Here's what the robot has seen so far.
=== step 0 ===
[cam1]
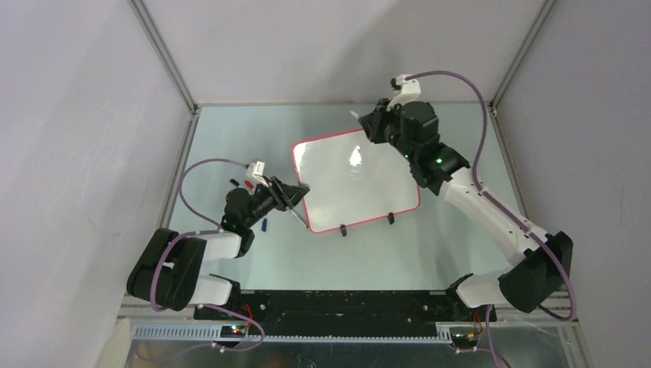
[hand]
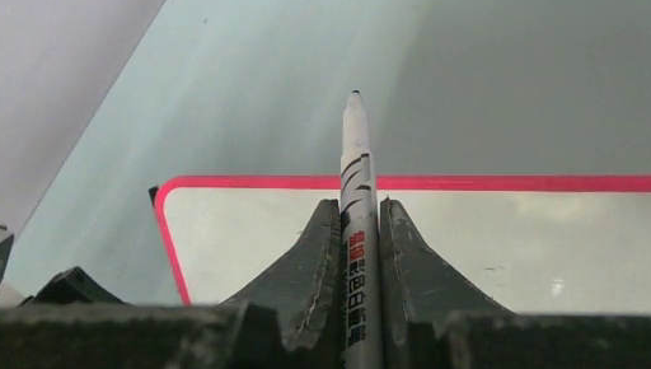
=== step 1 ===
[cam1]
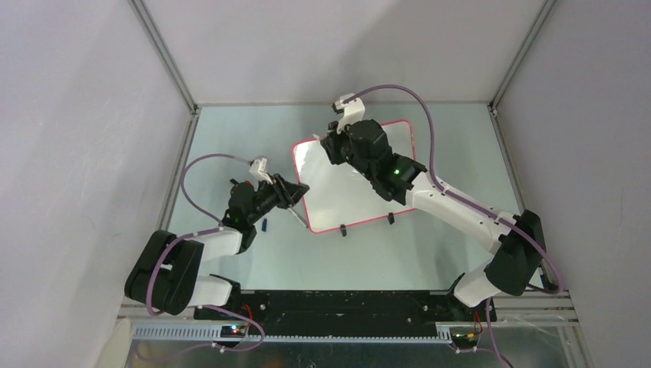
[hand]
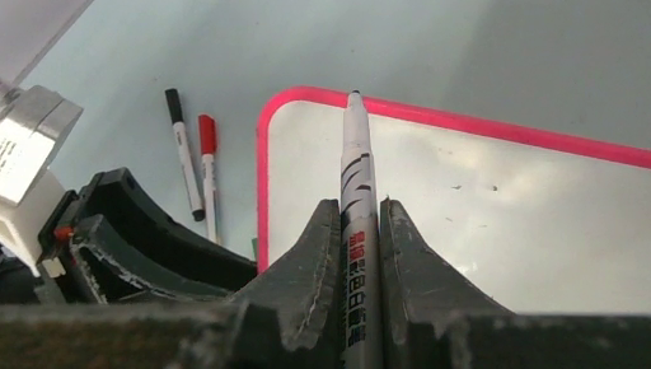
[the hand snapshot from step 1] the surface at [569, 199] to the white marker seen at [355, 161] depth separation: 3.1 inches.
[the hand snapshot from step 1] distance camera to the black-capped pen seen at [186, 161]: 19.9 inches.
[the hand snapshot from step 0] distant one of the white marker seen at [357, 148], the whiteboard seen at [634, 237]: The whiteboard.
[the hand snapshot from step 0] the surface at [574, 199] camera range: 9.2 inches.
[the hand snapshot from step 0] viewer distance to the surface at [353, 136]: 6.2 inches.
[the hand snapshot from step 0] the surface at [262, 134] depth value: 24.0 inches.
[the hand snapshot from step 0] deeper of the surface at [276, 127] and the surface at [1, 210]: The surface at [1, 210].
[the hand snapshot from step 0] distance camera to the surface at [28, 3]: 27.3 inches.
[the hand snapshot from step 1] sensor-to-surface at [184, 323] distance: 1.4 inches.
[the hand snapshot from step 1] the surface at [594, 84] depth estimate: 17.5 inches.
